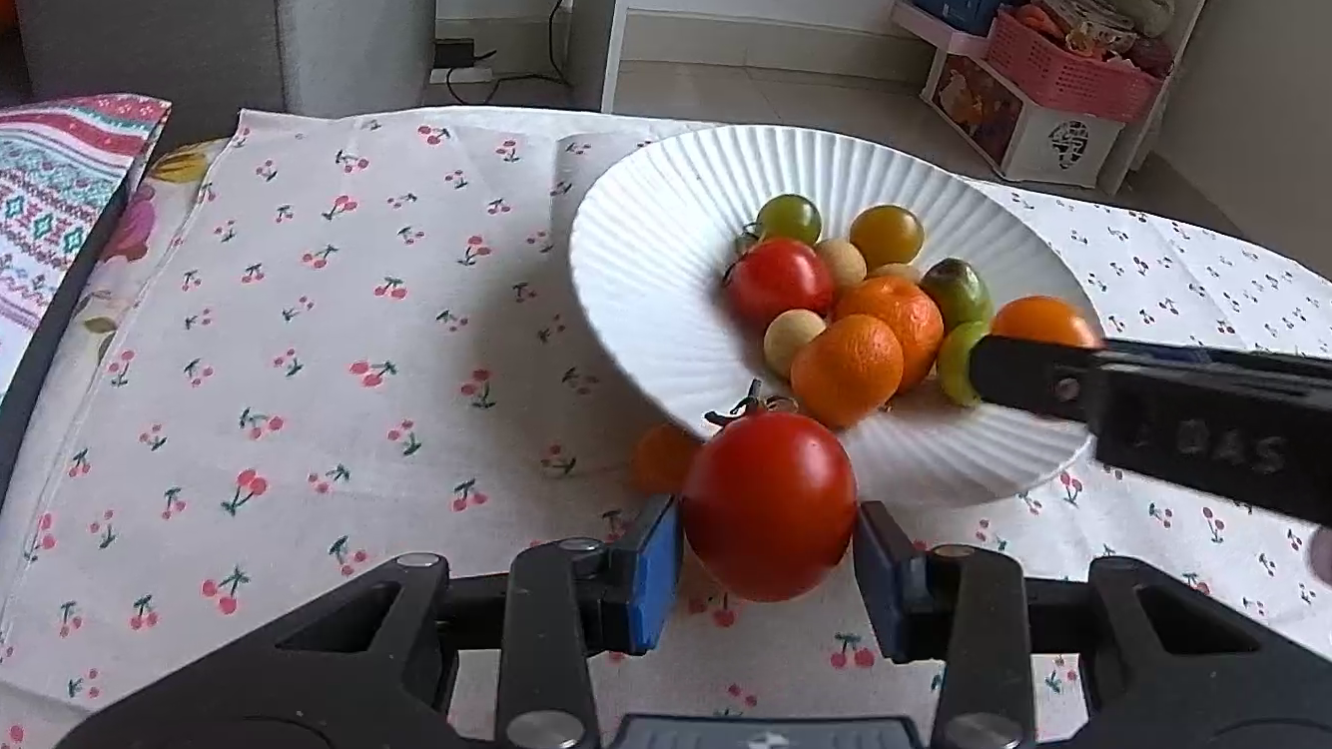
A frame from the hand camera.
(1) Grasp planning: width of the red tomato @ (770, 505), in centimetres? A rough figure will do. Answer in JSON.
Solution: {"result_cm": 4}
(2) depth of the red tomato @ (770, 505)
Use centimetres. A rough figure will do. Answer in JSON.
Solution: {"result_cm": 14}
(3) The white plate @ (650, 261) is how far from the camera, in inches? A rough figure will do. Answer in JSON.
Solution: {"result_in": 11}
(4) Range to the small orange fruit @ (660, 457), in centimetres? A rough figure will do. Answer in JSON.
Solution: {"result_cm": 22}
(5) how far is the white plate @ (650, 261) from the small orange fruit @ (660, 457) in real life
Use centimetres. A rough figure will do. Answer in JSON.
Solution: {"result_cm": 9}
